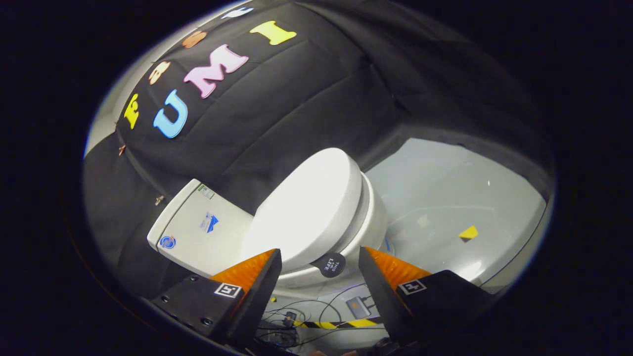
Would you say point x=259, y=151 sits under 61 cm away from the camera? no
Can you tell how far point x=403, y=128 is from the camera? 83.6 cm
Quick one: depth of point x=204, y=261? 30.5 cm
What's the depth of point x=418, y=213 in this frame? 51.1 cm
